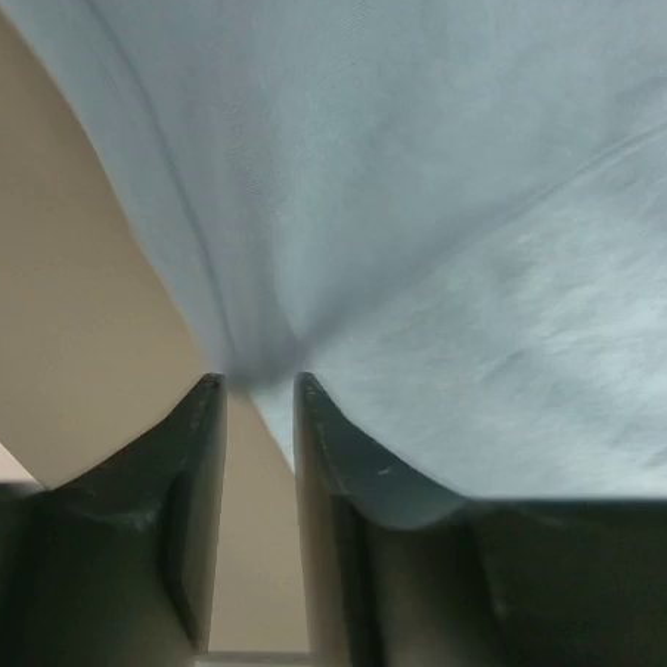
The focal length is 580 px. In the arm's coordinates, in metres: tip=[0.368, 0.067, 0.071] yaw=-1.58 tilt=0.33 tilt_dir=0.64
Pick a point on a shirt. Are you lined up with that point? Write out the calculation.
Shirt: at (439, 180)
Where the gripper would land: (291, 280)
Gap right in the picture ≈ 0.042 m
Gap up in the picture ≈ 0.038 m
Picture right, in the arm's axes = (cos(yaw), sin(yaw)) = (cos(-1.58), sin(-1.58)) = (-0.009, -1.000)
Picture up, in the arm's axes = (-sin(yaw), cos(yaw)) = (1.000, -0.009)
Move = gap right · picture right + gap up · picture up = 0.042 · (-0.009, -1.000) + 0.038 · (1.000, -0.009) = (0.038, -0.042) m
Goal = tip + move = (0.368, 0.067) + (0.038, -0.042) = (0.406, 0.025) m
Distance to move = √(0.038² + (-0.042)²) = 0.057 m
Lined up (within 0.02 m)? 0.057 ≥ 0.02, so no
